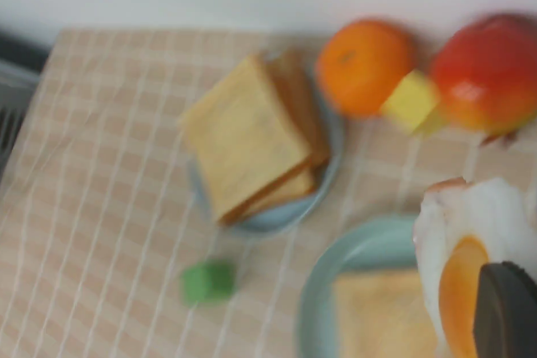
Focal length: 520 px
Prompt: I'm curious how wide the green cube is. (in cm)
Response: About 5.0 centimeters across.

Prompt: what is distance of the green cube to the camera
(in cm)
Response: About 47.8 centimeters.

